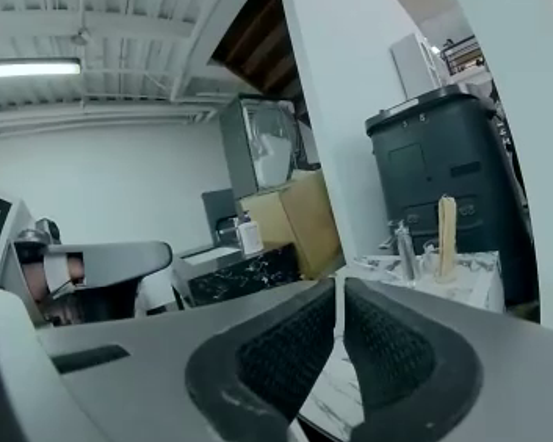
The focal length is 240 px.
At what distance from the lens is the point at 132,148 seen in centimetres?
327.7

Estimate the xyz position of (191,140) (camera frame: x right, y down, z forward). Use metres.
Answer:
(-1.383, -1.217, 3.665)

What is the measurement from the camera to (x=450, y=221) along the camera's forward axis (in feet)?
1.496

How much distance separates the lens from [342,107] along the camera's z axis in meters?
1.146

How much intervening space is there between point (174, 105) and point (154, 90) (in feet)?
1.321

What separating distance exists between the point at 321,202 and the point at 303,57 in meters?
0.794

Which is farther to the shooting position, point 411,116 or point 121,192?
point 121,192

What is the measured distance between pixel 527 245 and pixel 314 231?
95.9 cm

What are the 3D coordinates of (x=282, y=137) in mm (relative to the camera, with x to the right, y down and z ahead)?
(36, -720, 1988)

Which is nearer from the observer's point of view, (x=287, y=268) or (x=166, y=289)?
(x=287, y=268)

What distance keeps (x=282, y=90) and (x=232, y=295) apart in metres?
2.491

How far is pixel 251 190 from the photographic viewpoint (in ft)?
6.470

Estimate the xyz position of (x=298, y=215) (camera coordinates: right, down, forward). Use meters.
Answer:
(0.103, -0.025, 1.149)

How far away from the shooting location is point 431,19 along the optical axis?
11.248 ft

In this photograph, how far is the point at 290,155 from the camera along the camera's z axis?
2020 millimetres

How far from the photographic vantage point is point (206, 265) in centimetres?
116.5

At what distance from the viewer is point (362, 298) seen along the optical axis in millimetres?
98

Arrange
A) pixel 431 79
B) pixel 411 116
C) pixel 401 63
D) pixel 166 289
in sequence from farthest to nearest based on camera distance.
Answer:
1. pixel 166 289
2. pixel 401 63
3. pixel 431 79
4. pixel 411 116

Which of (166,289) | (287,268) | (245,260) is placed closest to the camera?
(245,260)

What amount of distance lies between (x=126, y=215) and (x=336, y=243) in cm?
312.8

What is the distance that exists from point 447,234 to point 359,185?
0.735 metres

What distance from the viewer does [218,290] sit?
3.255 feet

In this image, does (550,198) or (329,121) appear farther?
(329,121)
